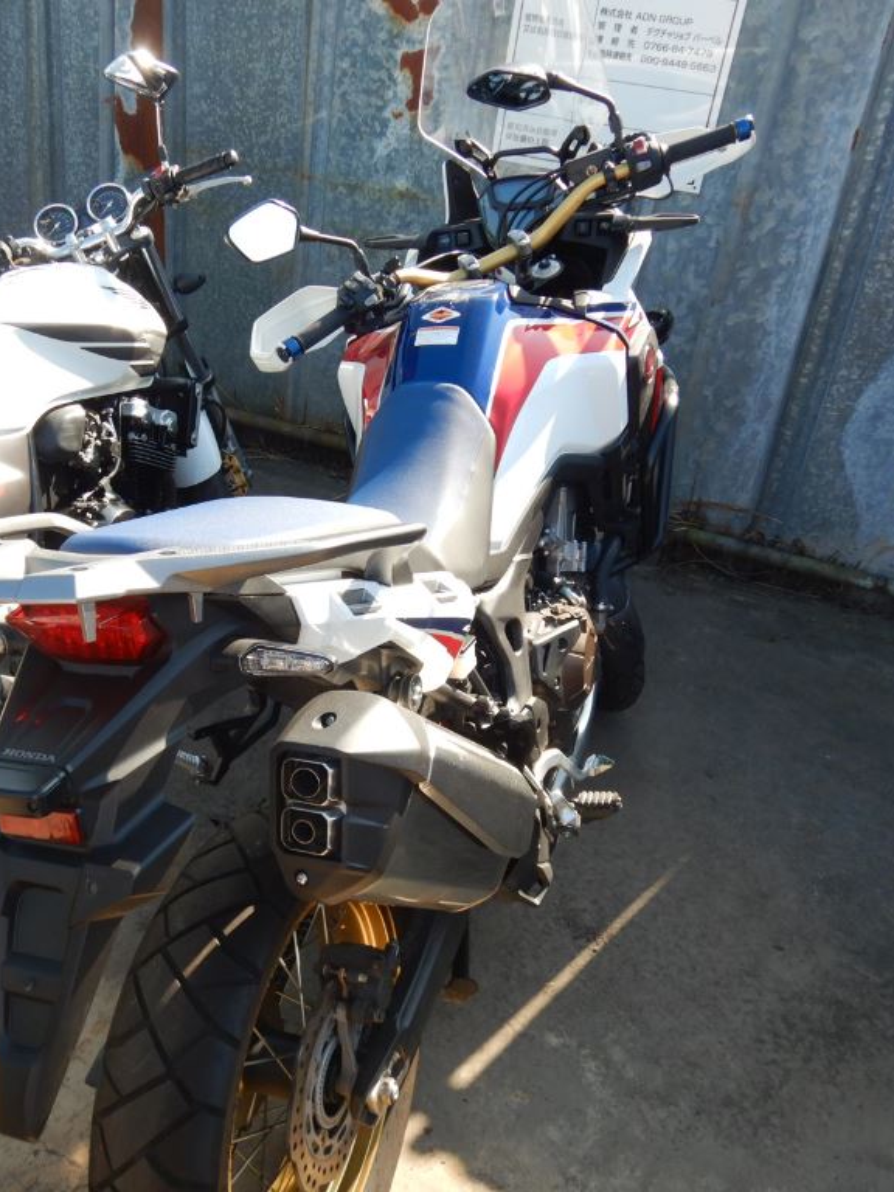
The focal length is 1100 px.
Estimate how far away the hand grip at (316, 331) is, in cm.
178.6
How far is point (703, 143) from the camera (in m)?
1.829
